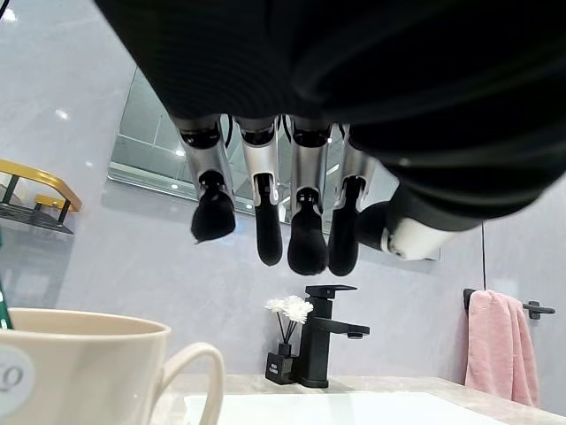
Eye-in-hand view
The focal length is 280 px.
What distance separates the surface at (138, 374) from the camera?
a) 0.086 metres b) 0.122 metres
b
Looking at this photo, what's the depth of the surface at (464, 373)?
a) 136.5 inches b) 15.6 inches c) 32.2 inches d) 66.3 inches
c
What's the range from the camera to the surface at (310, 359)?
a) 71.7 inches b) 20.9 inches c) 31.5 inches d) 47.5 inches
b
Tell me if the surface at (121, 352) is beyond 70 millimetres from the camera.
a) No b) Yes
b
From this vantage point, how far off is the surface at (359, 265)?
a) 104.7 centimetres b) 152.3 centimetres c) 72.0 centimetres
c
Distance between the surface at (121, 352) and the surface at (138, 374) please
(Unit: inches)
0.6 inches
